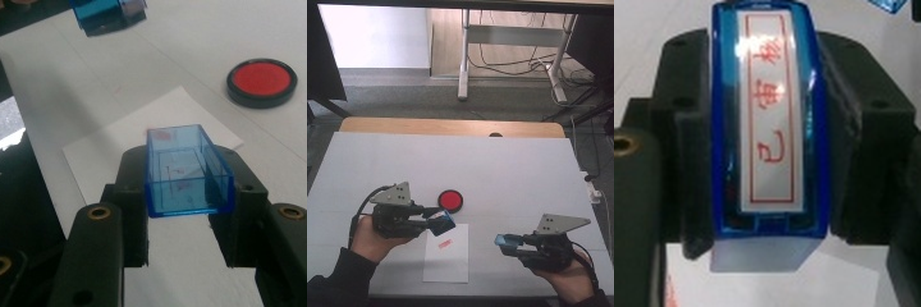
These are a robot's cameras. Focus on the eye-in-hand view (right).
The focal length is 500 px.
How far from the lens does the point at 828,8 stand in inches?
15.83

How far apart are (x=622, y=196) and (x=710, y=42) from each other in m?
0.049

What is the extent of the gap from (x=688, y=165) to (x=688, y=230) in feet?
0.049

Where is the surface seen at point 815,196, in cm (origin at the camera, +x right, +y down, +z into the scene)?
(0.9, 0.8, 9.8)

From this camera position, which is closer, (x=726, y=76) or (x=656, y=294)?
(x=656, y=294)

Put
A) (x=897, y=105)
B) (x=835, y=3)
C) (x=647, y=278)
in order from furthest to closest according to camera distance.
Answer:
1. (x=835, y=3)
2. (x=897, y=105)
3. (x=647, y=278)

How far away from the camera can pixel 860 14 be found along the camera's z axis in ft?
1.334

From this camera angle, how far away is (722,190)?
9.6 centimetres

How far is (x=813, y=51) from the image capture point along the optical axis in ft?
0.338

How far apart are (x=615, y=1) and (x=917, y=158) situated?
0.320 meters

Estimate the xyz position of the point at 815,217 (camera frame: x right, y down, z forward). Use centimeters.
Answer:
(0.9, 1.2, 9.8)

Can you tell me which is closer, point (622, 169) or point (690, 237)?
point (622, 169)

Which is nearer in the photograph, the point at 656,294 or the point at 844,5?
the point at 656,294

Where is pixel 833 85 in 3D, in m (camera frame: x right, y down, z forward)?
(0.013, -0.014, 0.098)

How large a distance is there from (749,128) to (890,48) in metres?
0.316

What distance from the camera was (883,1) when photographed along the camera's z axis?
21.1 centimetres

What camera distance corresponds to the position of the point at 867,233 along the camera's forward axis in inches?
3.80

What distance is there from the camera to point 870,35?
1.286ft

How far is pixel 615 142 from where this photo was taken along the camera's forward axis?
79 millimetres

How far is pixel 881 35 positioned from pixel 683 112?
1.118 ft

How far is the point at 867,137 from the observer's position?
0.283 ft

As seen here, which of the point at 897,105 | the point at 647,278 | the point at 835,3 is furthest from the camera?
the point at 835,3
